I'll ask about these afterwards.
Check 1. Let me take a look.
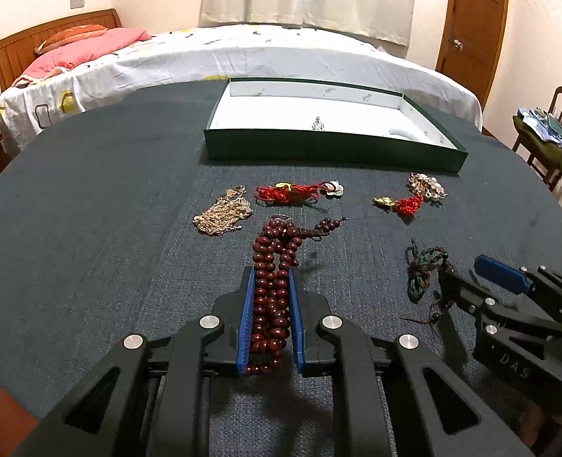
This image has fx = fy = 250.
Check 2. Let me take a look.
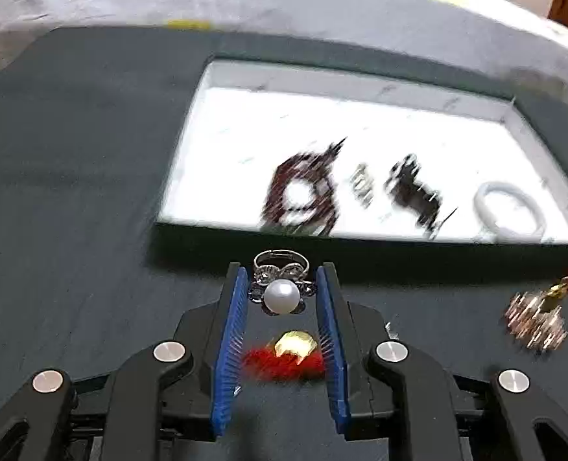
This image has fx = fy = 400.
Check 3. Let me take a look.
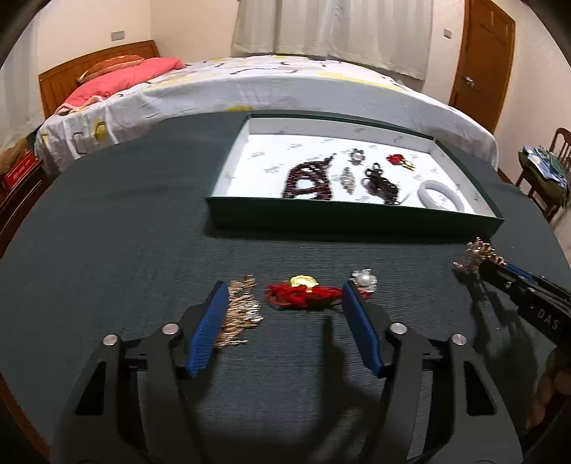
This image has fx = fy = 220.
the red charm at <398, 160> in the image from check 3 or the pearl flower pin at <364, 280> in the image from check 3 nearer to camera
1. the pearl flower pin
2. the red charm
1.
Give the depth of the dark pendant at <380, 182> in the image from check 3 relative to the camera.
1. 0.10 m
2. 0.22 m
2.
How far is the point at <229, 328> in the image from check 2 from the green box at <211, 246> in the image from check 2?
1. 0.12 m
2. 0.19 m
1.
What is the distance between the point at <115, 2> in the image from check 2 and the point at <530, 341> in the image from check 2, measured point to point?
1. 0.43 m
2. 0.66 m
2.
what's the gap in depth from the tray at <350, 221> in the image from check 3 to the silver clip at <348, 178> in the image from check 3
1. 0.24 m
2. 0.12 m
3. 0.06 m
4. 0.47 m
3.
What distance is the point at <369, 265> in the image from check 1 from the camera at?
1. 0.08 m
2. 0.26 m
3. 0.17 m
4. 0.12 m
3.
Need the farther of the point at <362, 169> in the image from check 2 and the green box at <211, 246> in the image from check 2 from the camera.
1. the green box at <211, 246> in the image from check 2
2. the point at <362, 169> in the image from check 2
2.
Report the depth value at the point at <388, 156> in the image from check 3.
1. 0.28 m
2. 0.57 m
1.
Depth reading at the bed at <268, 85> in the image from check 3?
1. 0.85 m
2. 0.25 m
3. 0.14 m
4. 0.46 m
4.
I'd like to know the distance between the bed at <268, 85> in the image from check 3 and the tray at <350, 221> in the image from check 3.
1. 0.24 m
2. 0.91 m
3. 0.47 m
3.
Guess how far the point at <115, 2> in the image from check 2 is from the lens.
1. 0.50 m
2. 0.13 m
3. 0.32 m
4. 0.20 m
1.
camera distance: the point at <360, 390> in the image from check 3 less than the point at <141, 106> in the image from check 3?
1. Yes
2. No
1.
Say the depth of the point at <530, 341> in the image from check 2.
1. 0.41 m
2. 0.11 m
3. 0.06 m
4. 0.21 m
4.
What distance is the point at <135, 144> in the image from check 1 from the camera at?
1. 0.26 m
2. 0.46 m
1.
